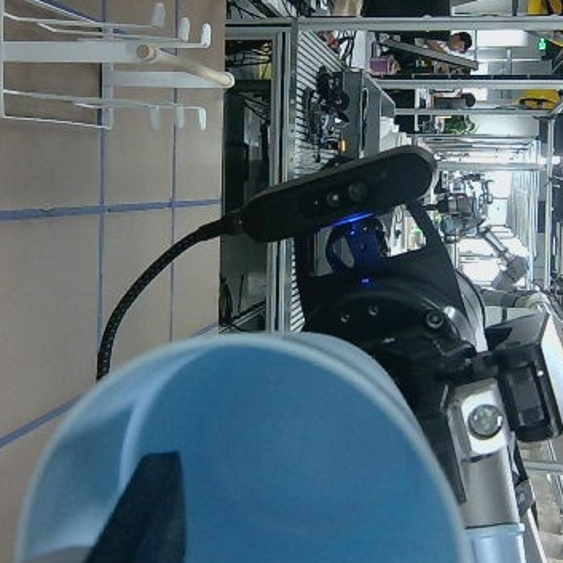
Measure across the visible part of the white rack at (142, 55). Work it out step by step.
True size ~ 13.8 cm
Edge pixels: (103, 127), (114, 22)
Size in the image = sqrt((114 - 103)**2 + (127 - 22)**2) = 106 px
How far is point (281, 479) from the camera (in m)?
0.187
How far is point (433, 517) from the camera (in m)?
0.171
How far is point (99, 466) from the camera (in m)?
0.149
